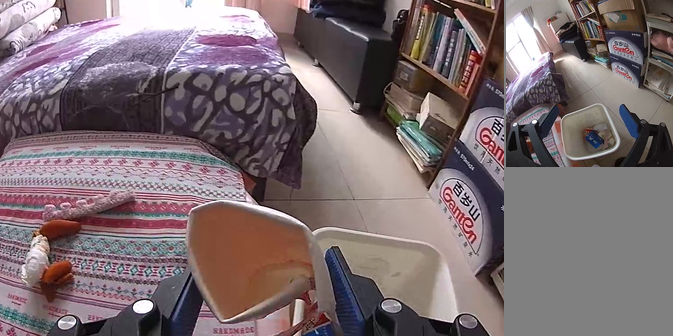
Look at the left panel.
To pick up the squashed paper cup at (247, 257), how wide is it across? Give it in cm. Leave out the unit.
4
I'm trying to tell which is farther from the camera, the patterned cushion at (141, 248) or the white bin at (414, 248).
white bin
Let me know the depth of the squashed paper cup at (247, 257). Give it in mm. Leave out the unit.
98
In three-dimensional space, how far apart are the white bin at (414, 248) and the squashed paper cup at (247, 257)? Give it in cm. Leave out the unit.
35
